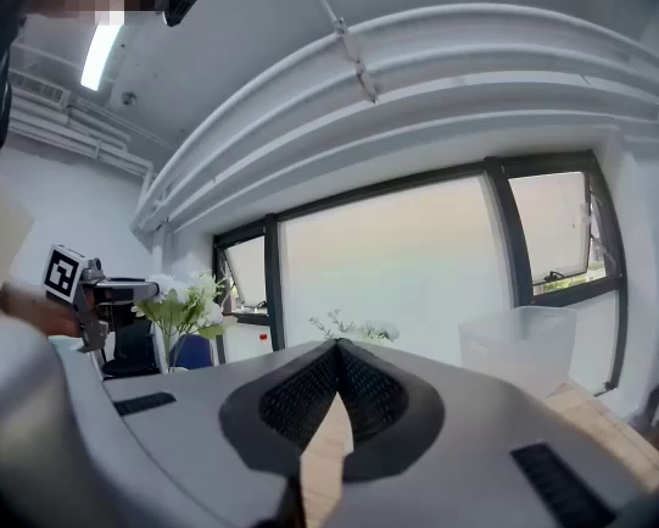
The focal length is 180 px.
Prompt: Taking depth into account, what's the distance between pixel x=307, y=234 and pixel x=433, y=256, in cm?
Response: 90.9 centimetres.

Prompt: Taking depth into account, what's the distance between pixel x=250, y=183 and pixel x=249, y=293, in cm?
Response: 108.7 centimetres.

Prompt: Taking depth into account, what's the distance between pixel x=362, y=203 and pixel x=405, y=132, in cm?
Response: 53.8 centimetres.

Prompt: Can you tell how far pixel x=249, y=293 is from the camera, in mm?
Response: 1824 millimetres.

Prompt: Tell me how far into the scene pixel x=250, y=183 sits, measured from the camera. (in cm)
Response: 126.5 centimetres.

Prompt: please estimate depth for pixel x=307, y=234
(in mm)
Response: 1410 millimetres.

